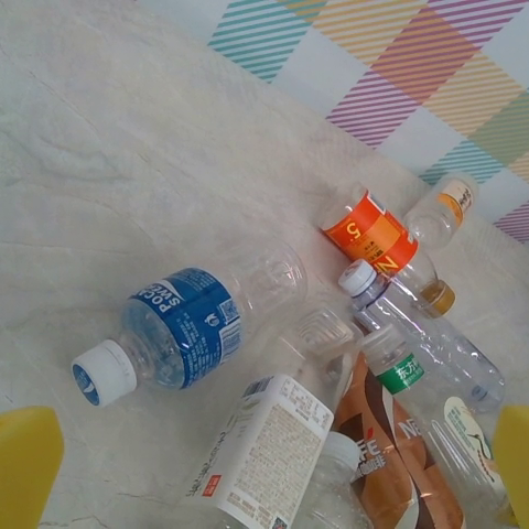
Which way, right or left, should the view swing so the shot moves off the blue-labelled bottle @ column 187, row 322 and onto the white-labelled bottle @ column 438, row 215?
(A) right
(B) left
(A) right
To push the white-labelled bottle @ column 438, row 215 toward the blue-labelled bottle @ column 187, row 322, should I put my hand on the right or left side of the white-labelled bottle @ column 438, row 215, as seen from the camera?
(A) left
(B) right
(B) right
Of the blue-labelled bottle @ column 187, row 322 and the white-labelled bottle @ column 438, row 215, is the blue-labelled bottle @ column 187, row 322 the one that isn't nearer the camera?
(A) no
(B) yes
(A) no
